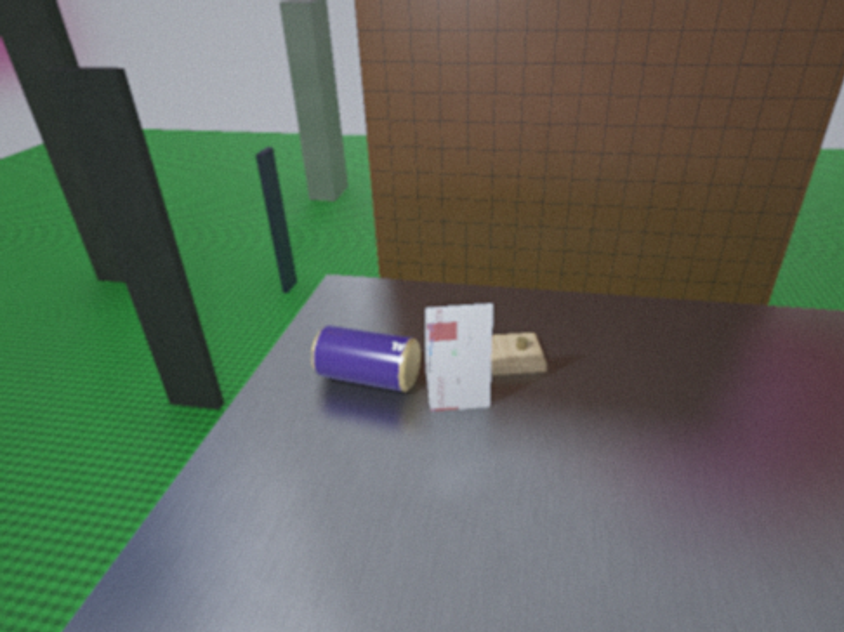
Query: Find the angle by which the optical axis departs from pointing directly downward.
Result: 58°
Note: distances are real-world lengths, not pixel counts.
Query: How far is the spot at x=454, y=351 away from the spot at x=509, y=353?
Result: 14.1 cm
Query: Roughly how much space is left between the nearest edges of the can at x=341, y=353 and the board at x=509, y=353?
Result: 9.2 cm
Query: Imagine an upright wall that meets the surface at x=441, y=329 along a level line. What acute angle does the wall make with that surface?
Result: 0°
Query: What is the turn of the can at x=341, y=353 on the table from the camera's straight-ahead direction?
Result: 70°
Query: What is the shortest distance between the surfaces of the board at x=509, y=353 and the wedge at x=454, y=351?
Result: 1.4 cm
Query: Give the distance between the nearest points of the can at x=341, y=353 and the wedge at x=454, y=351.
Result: 1.0 cm
